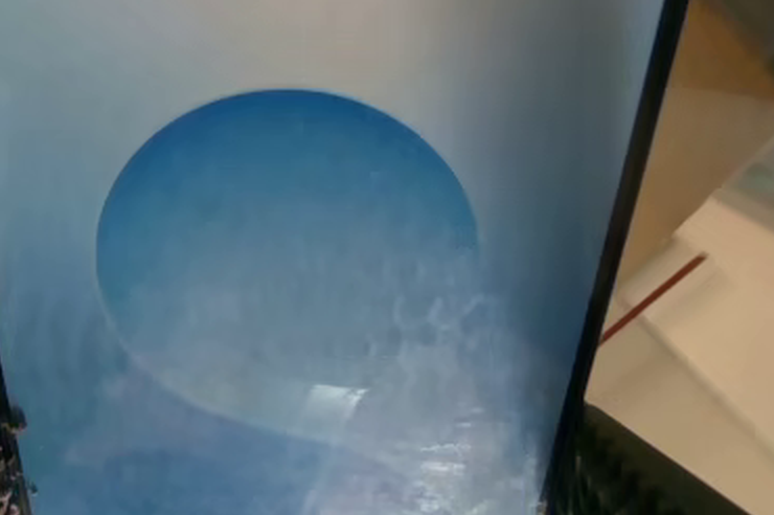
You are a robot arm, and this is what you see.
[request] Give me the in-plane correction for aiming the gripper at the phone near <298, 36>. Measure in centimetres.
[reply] Move the gripper 0.2 centimeters right and 5.6 centimeters up.
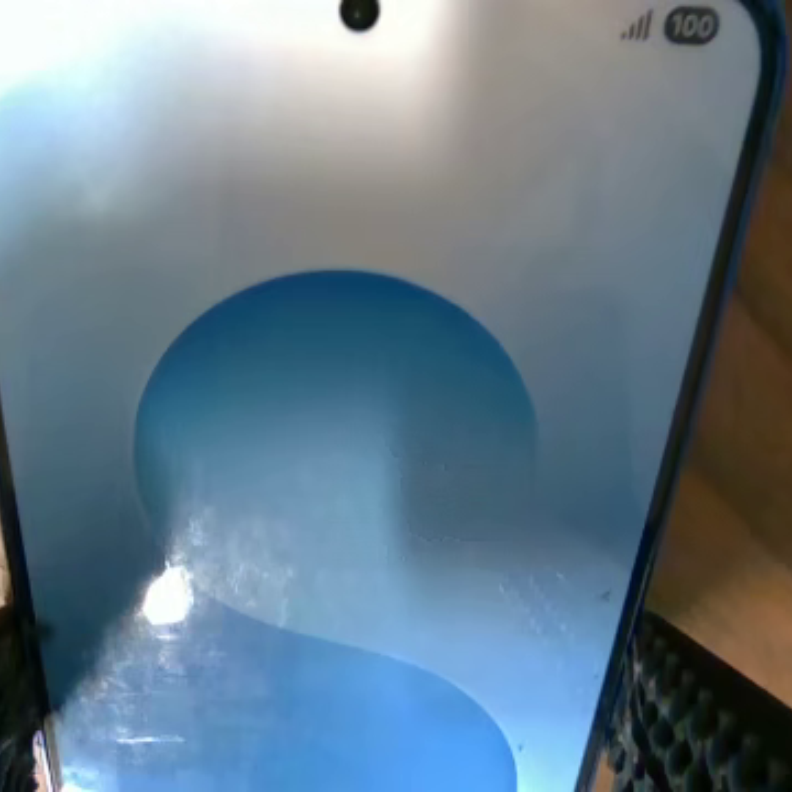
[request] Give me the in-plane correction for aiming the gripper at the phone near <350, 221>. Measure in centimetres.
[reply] Move the gripper 0.3 centimeters right and 5.7 centimeters up.
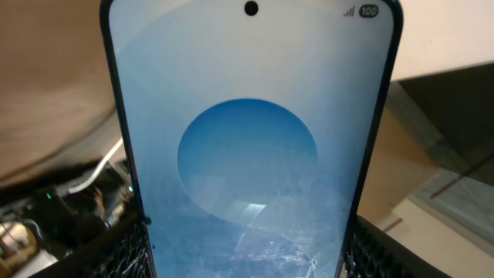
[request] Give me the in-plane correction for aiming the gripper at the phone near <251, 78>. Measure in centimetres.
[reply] Move the gripper 0.2 centimeters right and 5.7 centimeters up.
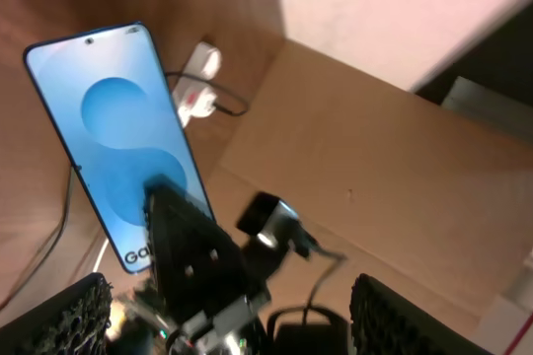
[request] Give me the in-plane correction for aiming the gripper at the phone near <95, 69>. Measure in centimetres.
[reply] Move the gripper 8.4 centimeters left and 4.6 centimeters up.
